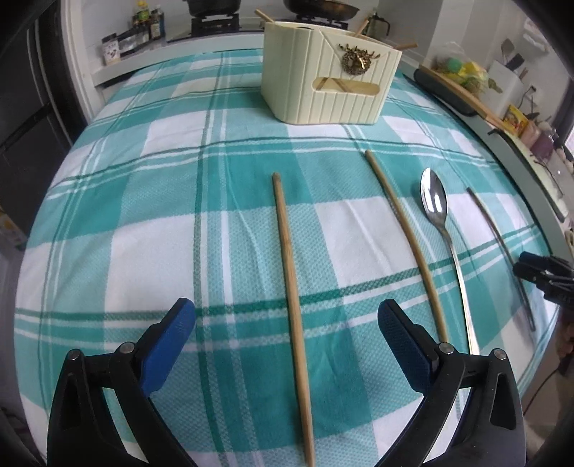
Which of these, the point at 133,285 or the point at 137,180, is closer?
the point at 133,285

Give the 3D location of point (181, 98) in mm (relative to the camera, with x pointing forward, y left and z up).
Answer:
(275, 166, 223)

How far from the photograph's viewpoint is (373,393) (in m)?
0.108

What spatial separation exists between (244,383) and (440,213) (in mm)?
223

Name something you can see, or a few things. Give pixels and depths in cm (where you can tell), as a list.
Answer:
- cream utensil holder (330,86): 20.7 cm
- darker chopstick (503,246)
- spoon (443,230): 18.2 cm

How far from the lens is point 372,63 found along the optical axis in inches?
7.17

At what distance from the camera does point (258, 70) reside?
35.7 centimetres

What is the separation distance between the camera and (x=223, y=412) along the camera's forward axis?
0.097 m

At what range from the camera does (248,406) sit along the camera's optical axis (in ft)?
0.331

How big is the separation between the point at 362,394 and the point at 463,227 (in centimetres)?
20.6

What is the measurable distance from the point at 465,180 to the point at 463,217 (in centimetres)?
9.2

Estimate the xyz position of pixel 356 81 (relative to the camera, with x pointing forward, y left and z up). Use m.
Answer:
(0.205, -0.085, 0.186)

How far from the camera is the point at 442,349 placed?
61 mm

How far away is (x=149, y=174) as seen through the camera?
0.184 meters

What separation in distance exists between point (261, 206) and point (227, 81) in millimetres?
300

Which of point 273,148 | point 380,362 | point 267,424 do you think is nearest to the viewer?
point 267,424

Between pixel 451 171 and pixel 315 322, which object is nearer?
pixel 315 322

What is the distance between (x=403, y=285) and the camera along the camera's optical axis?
0.148 meters
